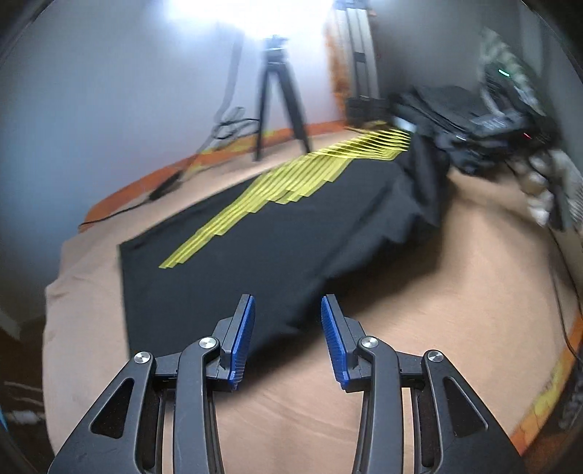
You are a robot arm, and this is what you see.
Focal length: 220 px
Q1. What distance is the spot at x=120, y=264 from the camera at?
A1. ~22.8 centimetres

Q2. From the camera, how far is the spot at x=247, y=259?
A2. ~19.9 centimetres

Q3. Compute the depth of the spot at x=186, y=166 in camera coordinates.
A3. ~37.1 centimetres

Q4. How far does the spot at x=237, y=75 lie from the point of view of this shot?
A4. ~31.7 centimetres

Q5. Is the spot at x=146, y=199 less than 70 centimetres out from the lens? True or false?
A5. true

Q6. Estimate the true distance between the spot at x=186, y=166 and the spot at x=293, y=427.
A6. ~42.0 centimetres

